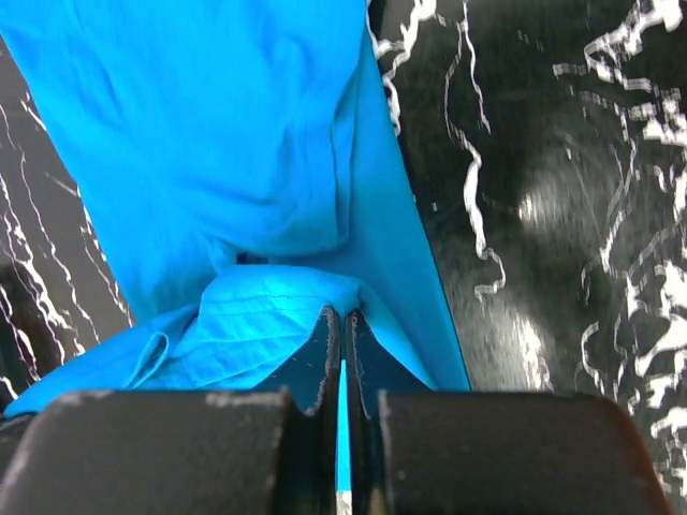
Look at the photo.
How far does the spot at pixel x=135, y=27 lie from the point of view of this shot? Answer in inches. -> 9.3 inches
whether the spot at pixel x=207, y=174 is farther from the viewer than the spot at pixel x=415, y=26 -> Yes
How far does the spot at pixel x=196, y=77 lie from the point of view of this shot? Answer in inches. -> 9.2 inches
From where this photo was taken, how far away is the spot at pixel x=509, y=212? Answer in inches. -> 8.3 inches
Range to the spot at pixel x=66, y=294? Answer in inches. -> 13.4 inches
